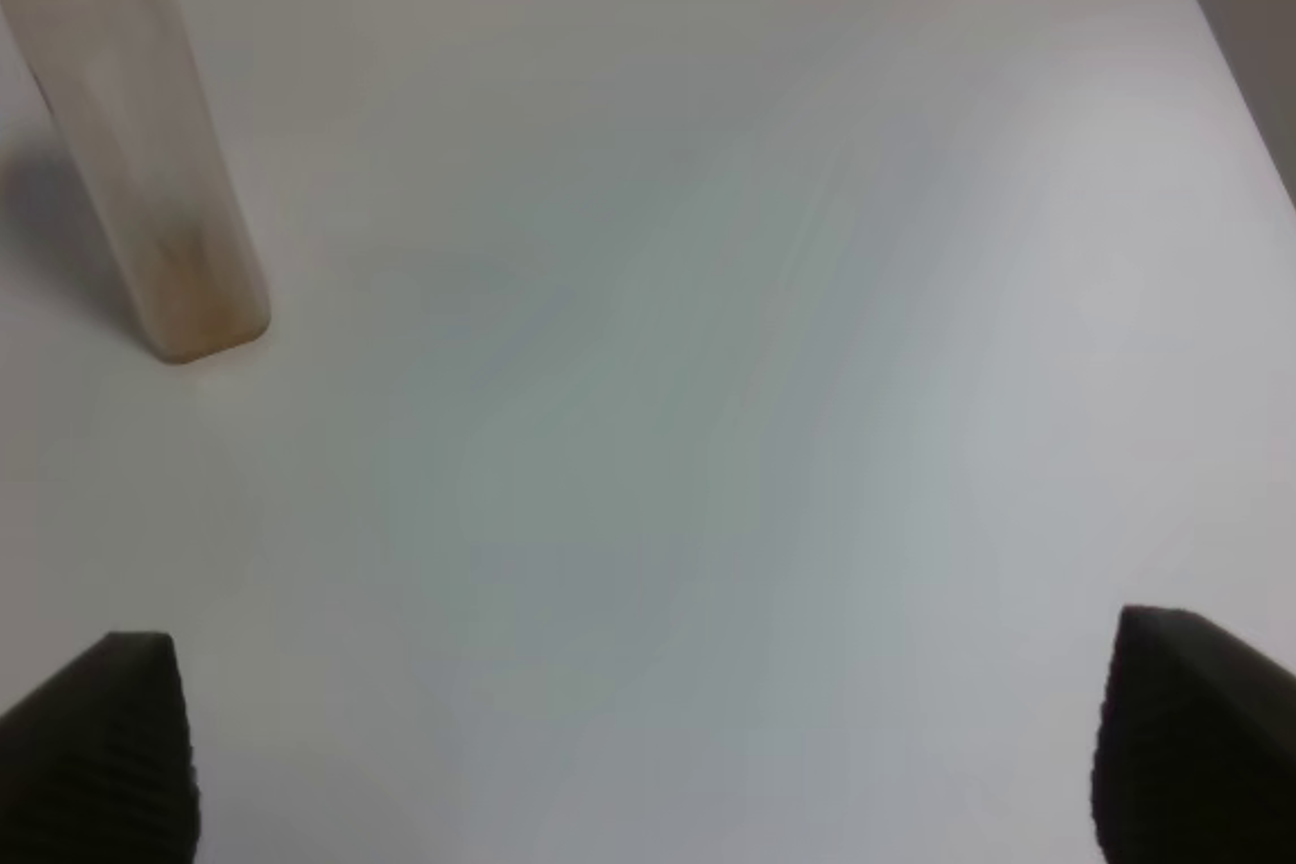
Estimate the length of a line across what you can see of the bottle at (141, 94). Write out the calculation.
Actual size ≈ 3.9 cm
Opposite edges: (57, 126), (194, 74)
Apparent size = √((194 - 57)² + (126 - 74)²) = 147 px
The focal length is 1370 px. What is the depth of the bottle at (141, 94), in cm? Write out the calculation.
Depth = focal length × actual size / apparent size = 1370 × 3.9 / 147 = 36.3 cm
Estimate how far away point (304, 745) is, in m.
0.367
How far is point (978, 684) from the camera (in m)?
0.384
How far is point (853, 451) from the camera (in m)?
0.432
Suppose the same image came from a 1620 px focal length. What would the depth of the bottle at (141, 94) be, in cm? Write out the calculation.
Depth = focal length × actual size / apparent size = 1620 × 3.9 / 147 = 43.0 cm
